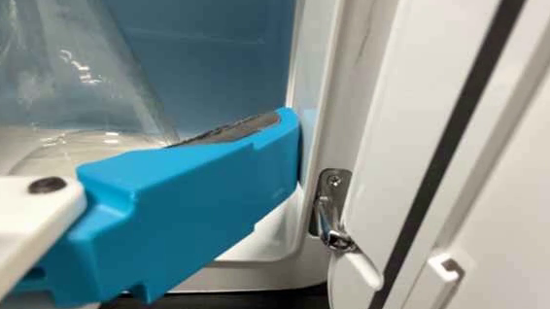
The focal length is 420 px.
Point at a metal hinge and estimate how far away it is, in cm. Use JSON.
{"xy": [333, 184], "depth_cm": 15.2}
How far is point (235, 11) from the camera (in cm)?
30.9
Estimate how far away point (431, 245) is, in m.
0.111
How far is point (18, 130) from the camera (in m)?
0.226
